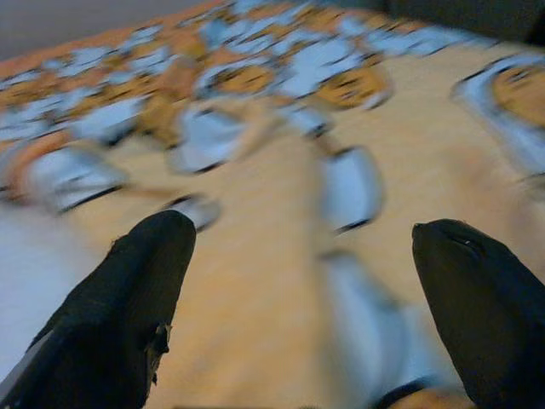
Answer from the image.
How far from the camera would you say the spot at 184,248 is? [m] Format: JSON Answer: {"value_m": 0.097}
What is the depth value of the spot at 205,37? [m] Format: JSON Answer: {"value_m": 0.809}
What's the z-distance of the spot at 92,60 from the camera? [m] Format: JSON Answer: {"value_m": 0.896}
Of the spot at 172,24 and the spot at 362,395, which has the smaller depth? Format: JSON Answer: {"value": "spot at 362,395"}
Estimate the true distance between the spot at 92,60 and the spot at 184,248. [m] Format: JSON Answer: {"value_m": 0.998}
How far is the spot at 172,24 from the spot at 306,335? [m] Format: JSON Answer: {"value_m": 1.107}
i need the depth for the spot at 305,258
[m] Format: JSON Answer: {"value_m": 0.248}
